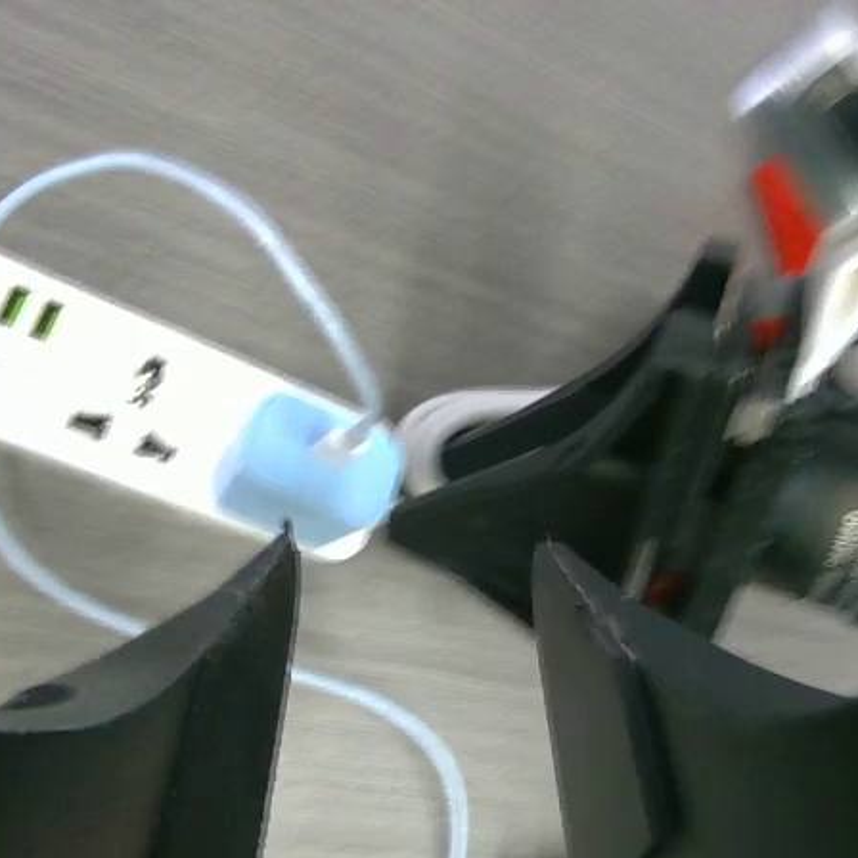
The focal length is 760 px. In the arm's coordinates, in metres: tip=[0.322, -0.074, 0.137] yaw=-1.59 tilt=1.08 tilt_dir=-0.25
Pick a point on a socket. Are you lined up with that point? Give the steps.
Socket: pixel (73, 378)
Spot straight below the gripper: (286, 568)
Offset right in the picture ≈ -0.070 m
Offset up in the picture ≈ 0.055 m
Picture right, in the arm's axes = (cos(yaw), sin(yaw)) = (cos(-1.59), sin(-1.59)) = (-0.019, -1.000)
Picture up, in the arm's axes = (-sin(yaw), cos(yaw)) = (1.000, -0.019)
Move = offset right · picture right + offset up · picture up = -0.070 · (-0.019, -1.000) + 0.055 · (1.000, -0.019) = (0.056, 0.069) m
New position = tip + move = (0.322, -0.074) + (0.056, 0.069) = (0.378, -0.005) m
Length of the move = √(0.056² + 0.069²) = 0.089 m
Lined up (within 0.02 m)? 0.089 ≥ 0.02, so no
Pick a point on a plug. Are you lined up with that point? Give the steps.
Plug: pixel (290, 470)
Spot straight below the gripper: (286, 568)
Offset right in the picture ≈ -0.014 m
Offset up in the picture ≈ 0.025 m
Picture right, in the arm's axes = (cos(yaw), sin(yaw)) = (cos(-1.59), sin(-1.59)) = (-0.019, -1.000)
Picture up, in the arm's axes = (-sin(yaw), cos(yaw)) = (1.000, -0.019)
Move = offset right · picture right + offset up · picture up = -0.014 · (-0.019, -1.000) + 0.025 · (1.000, -0.019) = (0.025, 0.014) m
New position = tip + move = (0.322, -0.074) + (0.025, 0.014) = (0.347, -0.060) m
Length of the move = √(0.025² + 0.014²) = 0.029 m
Lined up (within 0.02 m)? 0.029 ≥ 0.02, so no
